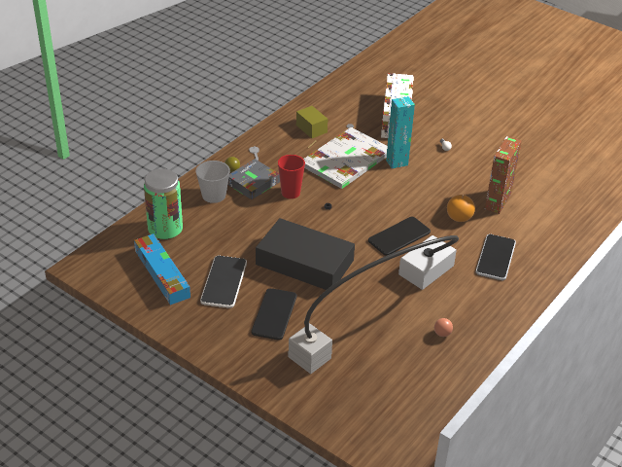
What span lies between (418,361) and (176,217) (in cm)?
66.2

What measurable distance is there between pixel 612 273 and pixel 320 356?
2.121 feet

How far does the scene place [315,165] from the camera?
2662mm

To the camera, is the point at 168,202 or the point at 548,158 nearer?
the point at 168,202

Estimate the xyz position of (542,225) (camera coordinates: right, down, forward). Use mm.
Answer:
(562, -20, 2533)

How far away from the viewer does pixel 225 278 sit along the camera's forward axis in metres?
2.350

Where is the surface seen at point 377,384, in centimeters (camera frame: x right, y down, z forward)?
(13.6, 30.9, 213.8)

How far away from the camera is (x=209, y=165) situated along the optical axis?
2.567 metres

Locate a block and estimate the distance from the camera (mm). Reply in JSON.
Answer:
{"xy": [311, 122], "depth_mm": 2756}

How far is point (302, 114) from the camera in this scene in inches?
109.51

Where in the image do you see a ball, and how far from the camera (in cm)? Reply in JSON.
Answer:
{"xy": [443, 327], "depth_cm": 221.8}

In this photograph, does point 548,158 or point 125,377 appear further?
point 125,377

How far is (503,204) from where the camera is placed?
2576 mm

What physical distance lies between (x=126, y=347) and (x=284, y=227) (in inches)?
48.60

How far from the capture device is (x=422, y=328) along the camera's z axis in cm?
226.1

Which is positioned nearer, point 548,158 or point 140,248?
point 140,248

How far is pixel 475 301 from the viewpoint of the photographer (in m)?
2.329

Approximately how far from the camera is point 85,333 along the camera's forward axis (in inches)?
137.78

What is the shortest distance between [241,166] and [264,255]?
349 millimetres
